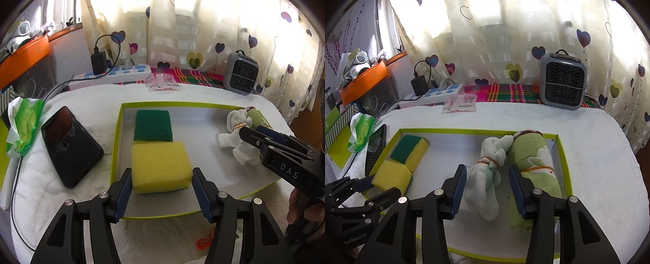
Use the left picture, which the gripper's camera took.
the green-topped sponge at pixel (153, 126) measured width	0.045 m
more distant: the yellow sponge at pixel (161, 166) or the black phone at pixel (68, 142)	The black phone
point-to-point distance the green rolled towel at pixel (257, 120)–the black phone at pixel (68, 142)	0.308 m
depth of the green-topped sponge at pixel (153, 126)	0.154 m
